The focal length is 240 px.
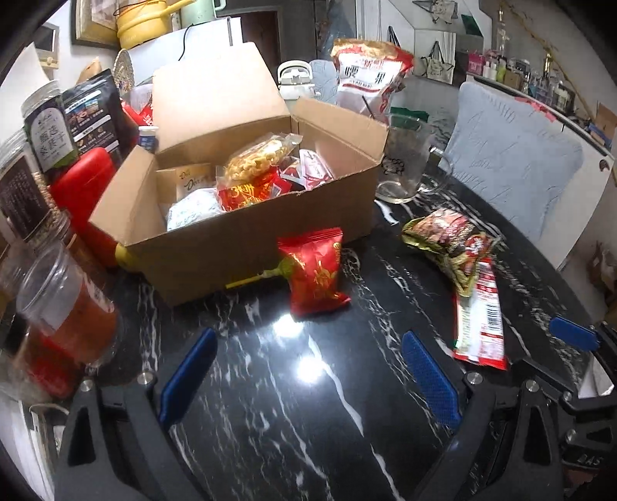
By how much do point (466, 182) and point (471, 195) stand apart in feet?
1.092

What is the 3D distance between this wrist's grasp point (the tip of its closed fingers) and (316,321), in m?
0.069

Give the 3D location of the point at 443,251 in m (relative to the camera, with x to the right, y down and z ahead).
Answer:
(0.131, -0.009, 0.201)

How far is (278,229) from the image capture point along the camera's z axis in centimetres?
19.3

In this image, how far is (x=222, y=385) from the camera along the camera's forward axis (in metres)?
0.160

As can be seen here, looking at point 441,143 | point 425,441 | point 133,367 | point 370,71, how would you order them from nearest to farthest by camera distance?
point 425,441, point 133,367, point 370,71, point 441,143

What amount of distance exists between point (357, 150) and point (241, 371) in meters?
0.235

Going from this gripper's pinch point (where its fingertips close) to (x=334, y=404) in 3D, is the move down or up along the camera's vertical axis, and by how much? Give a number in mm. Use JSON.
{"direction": "down", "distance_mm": 70}

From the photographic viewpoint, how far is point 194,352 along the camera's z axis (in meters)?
0.085

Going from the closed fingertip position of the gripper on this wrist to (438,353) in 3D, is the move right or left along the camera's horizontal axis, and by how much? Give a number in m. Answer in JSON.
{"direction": "right", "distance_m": 0.058}

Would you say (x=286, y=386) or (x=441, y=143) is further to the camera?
(x=441, y=143)

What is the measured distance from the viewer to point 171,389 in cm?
6.2

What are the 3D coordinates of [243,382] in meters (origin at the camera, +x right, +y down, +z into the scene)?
(-0.050, 0.095, 0.162)

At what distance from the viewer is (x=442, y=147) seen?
62.54 inches

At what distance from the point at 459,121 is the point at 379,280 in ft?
2.237

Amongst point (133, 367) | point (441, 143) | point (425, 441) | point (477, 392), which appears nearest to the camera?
point (477, 392)

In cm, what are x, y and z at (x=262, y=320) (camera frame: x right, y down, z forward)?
(-4.0, 5.3, 19.9)

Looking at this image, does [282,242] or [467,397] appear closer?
[467,397]

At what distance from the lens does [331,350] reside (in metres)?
0.179

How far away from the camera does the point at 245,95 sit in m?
0.328

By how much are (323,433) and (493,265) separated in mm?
259

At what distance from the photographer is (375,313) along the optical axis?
19.8 centimetres

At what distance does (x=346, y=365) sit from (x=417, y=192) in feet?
0.817

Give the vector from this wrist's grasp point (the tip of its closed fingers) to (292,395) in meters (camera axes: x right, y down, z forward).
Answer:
(-0.011, 0.065, 0.024)

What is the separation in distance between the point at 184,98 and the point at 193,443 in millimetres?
481

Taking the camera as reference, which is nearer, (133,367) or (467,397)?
(467,397)

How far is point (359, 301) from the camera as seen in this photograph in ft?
0.681
